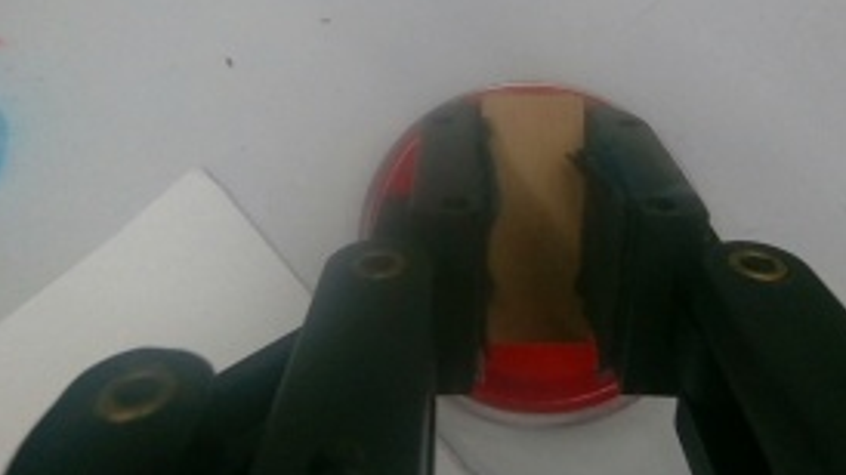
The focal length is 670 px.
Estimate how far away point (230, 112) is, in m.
0.18
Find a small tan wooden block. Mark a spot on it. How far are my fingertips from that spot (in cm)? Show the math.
Where the fingertips would meet: at (527, 180), depth ≈ 11.2 cm
Small tan wooden block: at (535, 118), depth ≈ 9.7 cm
Ahead = object depth - fingertip depth = 9.7 - 11.2 = -1.5 cm
Right of the fingertips ≈ 0.0 cm
Down from the fingertips ≈ -1.0 cm
Distance = √(ahead² + right² + down²) = √((-1.5)² + 0.0² + (-1.0)²) = 1.8 cm
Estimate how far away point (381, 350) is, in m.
0.06
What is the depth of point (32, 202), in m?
0.17
